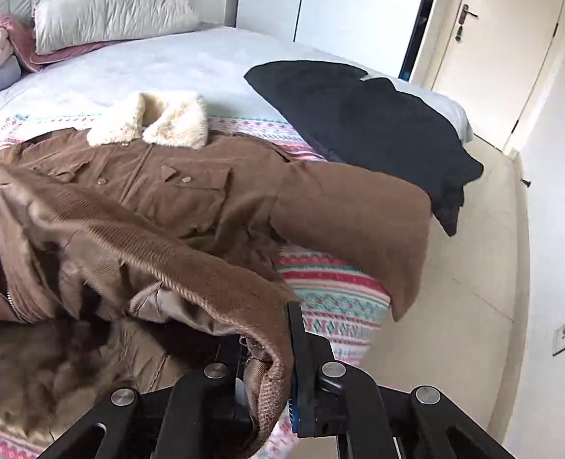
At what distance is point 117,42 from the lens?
1.154m

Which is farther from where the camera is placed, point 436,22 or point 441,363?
point 436,22

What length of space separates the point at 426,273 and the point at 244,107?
0.854m

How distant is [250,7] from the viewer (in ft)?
6.761

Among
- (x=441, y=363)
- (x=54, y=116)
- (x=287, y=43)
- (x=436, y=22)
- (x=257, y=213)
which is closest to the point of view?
(x=257, y=213)

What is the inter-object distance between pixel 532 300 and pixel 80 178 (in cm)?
147.1

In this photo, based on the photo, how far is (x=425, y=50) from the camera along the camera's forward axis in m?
1.723

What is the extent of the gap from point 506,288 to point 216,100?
4.404ft

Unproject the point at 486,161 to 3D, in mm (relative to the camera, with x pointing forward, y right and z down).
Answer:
(1881, 1533, -509)

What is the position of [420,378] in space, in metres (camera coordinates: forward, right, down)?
(0.770, 0.417, 0.445)

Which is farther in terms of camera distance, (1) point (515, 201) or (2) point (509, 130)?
(2) point (509, 130)

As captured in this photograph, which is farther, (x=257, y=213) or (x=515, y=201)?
(x=515, y=201)

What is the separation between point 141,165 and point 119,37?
1.181m

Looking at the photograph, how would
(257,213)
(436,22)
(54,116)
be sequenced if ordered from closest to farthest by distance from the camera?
(257,213)
(54,116)
(436,22)

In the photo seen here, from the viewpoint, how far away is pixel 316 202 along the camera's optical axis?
43.0 centimetres

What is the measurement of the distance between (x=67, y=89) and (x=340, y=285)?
1014 mm

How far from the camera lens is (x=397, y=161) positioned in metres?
0.520

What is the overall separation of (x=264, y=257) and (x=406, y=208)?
229 millimetres

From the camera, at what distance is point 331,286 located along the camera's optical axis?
37.2cm

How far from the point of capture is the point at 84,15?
2.924ft

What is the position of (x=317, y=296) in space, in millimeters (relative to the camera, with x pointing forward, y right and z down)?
(357, 42, 80)

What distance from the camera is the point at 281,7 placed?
1.935 metres

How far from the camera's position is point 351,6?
168.1 cm
